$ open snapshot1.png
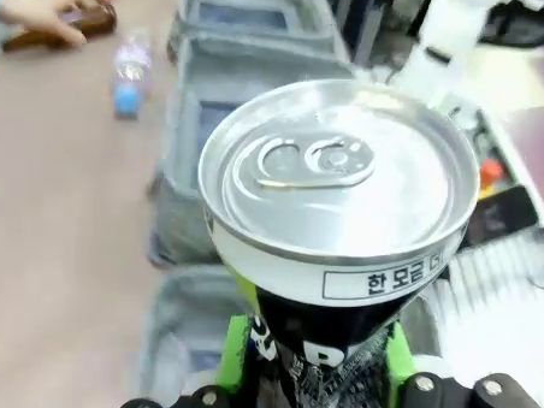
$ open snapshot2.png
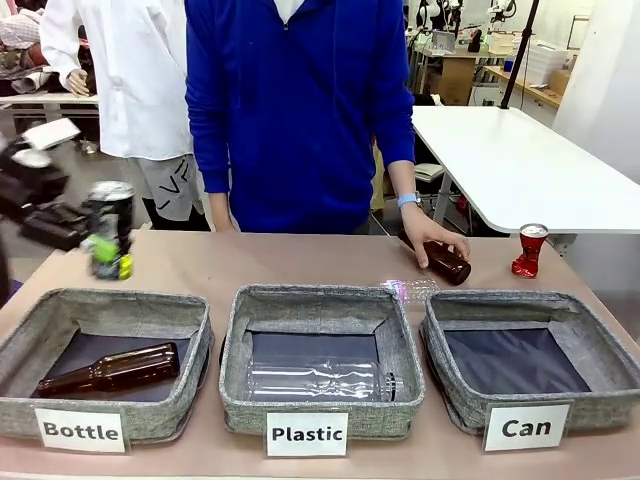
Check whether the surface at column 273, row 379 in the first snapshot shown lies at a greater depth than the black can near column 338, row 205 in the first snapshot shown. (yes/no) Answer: yes
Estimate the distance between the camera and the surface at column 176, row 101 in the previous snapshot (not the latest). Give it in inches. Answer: roughly 15.7 in
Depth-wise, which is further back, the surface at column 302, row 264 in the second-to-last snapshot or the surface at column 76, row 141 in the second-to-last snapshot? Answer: the surface at column 76, row 141 in the second-to-last snapshot
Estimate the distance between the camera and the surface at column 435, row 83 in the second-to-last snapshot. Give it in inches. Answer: roughly 32.4 in
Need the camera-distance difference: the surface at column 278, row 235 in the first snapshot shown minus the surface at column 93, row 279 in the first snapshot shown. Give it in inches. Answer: roughly -11.1 in
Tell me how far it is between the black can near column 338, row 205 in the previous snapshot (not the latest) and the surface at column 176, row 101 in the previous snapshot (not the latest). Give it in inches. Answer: roughly 13.3 in
